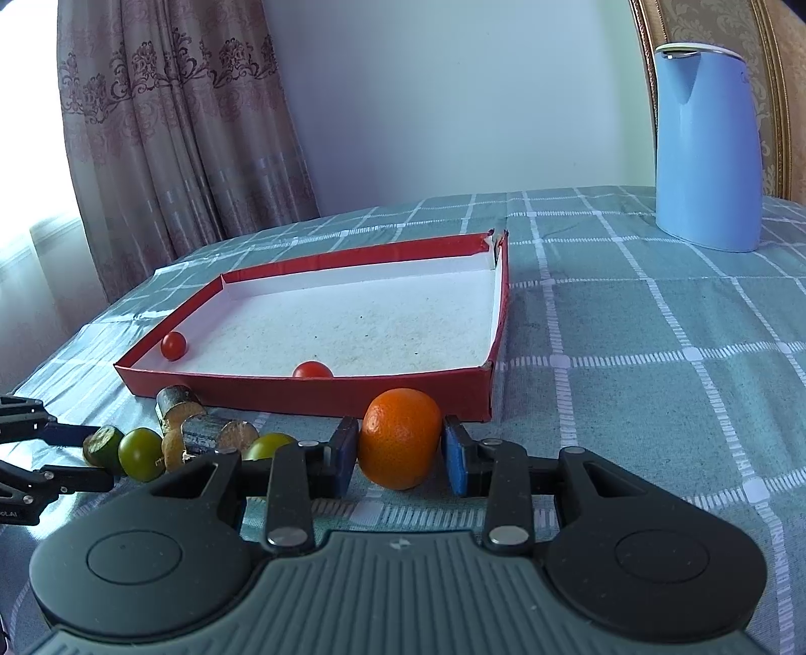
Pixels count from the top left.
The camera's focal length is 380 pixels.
Operator: Can the hand, opened 13 mm, get around the orange seen at (x=401, y=426)? Return a boolean.
Robot: False
Operator: Depth comparison between the orange seen at (x=401, y=426) and the green tomato seen at (x=138, y=451): which is farther?
Robot: green tomato
